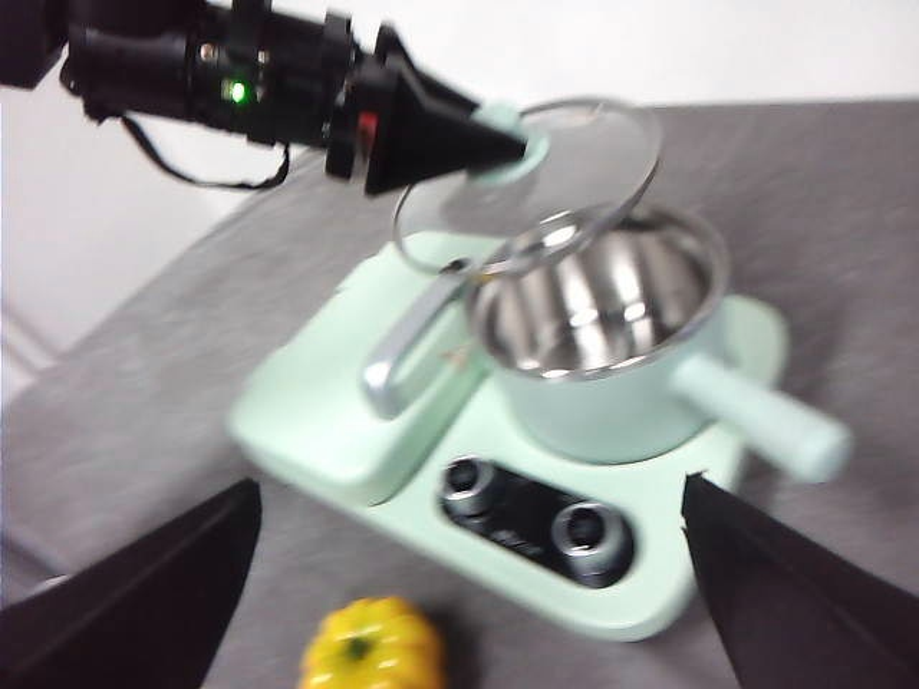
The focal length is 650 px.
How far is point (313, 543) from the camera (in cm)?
49.7
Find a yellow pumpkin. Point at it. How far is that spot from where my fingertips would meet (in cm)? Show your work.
Where the fingertips would meet: pixel (475, 498), depth ≈ 12.3 cm
Yellow pumpkin: pixel (375, 645), depth ≈ 36.8 cm
Forward = object depth - fingertip depth = 36.8 - 12.3 = 24.5 cm
Right of the fingertips ≈ -5.5 cm
Down from the fingertips ≈ 14.2 cm
Distance = √(forward² + right² + down²) = √(24.5² + (-5.5)² + 14.2²) = 28.8 cm
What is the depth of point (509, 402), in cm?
41.5
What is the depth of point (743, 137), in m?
0.68
